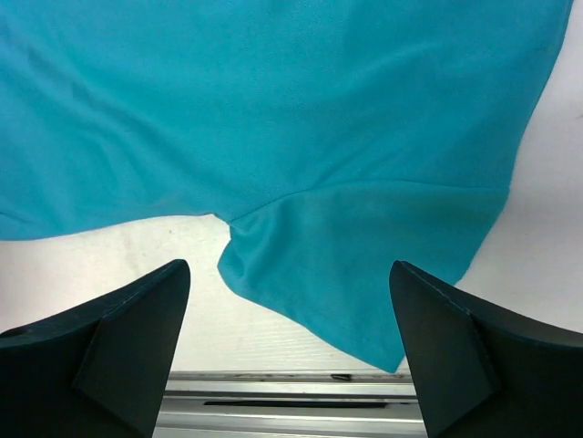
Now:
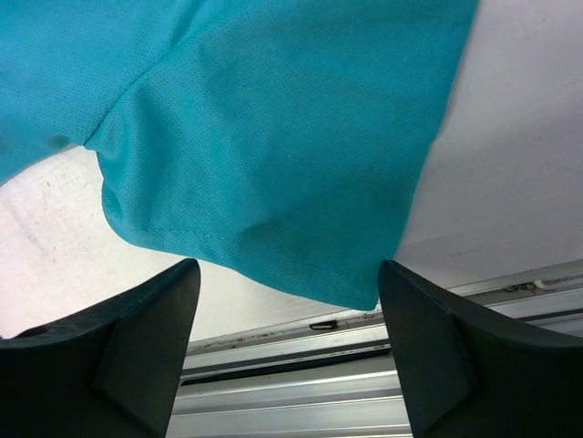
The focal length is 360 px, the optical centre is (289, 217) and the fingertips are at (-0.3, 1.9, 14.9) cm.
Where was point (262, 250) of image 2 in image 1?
[330, 319]
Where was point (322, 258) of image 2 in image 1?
[370, 332]
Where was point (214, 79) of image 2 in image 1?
[337, 211]
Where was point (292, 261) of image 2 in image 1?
[350, 330]
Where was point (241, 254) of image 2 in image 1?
[313, 317]
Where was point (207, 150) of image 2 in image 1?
[312, 246]
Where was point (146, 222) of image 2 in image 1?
[254, 282]
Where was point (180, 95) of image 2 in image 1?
[310, 213]
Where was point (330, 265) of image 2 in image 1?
[374, 337]
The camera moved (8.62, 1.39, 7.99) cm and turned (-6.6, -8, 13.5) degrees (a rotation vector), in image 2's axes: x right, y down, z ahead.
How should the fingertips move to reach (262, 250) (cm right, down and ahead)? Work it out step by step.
Match in image 1: (330, 319)
Lens distortion: small
With the camera's turn undone = (330, 319) rotated by (6.6, 8, -13.5) degrees = (398, 260)
Shift in x = 398 - 262 = 136 px
Pixels from centre = 398 - 289 = 109 px
Depth = (focal length * move right - pixels from centre * move ahead) / shift = (360 * 8.62 - 109 * 7.99) / 136 = (3103.2 - 870.91) / 136 = 2232.29 / 136 = 16.4 cm
Right of the camera = (x - centre x) * depth / focal length = (262 - 289) * 16.4 / 360 = -1.2 cm
Down from the camera = (y - centre y) * depth / focal length = (250 - 217) * 16.4 / 360 = 1.5 cm
Offset = (right, down, depth) - fingertips = (-1.2, 1.5, 16.4) - (-0.3, 1.9, 14.9) = (-0.9, -0.4, 1.5) cm
Between the fingers? maybe
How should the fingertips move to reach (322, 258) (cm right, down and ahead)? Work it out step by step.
Match in image 1: (370, 332)
Lens distortion: small
With the camera's turn undone = (370, 332) rotated by (6.6, 8, -13.5) degrees = (442, 264)
Shift in x = 442 - 322 = 120 px
Pixels from centre = 442 - 289 = 153 px
Depth = (focal length * move right - pixels from centre * move ahead) / shift = (360 * 8.62 - 153 * 7.99) / 120 = (3103.2 - 1222.47) / 120 = 1880.73 / 120 = 15.7 cm
Right of the camera = (x - centre x) * depth / focal length = (322 - 289) * 15.7 / 360 = 1.4 cm
Down from the camera = (y - centre y) * depth / focal length = (258 - 217) * 15.7 / 360 = 1.8 cm
Offset = (right, down, depth) - fingertips = (1.4, 1.8, 15.7) - (-0.3, 1.9, 14.9) = (1.7, -0.1, 0.8) cm
Between the fingers? maybe
